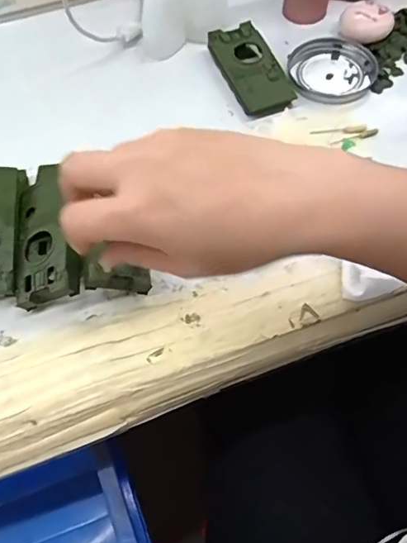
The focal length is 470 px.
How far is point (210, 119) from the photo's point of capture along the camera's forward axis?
0.45m

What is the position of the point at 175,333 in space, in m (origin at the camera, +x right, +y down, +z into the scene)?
(-0.020, 0.044, 0.327)

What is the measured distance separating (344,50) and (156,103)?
0.19 meters

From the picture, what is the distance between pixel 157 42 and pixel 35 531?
48.0cm

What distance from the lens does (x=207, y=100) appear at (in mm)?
463

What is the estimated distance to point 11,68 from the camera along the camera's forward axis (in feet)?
1.73

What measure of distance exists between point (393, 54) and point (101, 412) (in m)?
0.42

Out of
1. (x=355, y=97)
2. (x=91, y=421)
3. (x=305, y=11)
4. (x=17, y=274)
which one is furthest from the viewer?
(x=305, y=11)

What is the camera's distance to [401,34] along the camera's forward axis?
492 mm

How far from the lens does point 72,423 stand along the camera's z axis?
298mm

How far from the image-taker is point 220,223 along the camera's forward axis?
212 mm

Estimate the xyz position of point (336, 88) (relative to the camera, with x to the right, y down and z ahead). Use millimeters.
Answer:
(122, -167, 462)

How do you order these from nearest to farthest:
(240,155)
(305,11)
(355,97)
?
(240,155)
(355,97)
(305,11)

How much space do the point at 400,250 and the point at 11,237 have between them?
0.26m

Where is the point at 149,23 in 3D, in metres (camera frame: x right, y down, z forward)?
(-0.053, -0.232, 0.468)

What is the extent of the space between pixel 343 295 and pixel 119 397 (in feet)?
0.57

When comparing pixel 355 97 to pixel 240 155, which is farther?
pixel 355 97

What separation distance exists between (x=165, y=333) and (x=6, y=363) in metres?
0.11

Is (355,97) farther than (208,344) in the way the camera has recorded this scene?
Yes

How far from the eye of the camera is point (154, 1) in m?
0.45

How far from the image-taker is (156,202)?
0.21 m

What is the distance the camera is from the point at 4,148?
52.9cm

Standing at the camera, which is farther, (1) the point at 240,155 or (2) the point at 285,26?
(2) the point at 285,26
